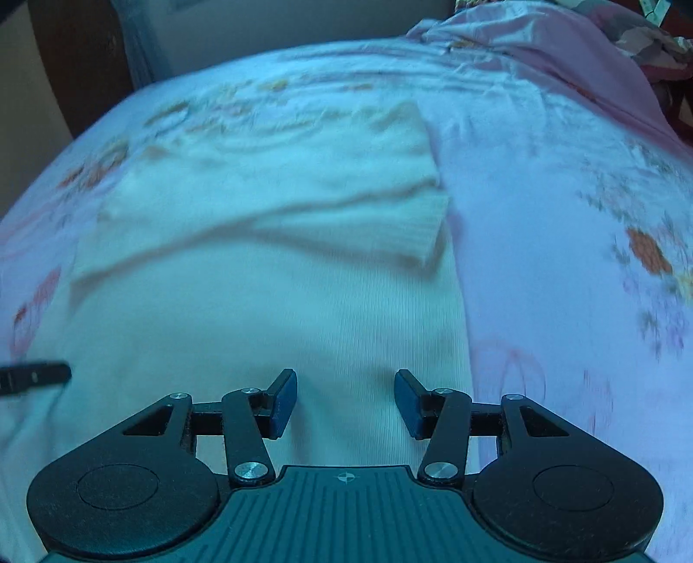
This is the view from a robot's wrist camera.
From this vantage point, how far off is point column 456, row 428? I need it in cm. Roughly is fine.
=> 7
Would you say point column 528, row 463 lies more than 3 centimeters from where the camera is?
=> Yes
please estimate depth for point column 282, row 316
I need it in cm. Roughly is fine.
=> 19
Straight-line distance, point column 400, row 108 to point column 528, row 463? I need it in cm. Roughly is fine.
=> 38
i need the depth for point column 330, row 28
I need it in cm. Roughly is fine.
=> 131
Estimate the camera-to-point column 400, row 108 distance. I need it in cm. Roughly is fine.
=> 33
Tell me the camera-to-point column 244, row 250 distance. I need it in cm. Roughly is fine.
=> 23
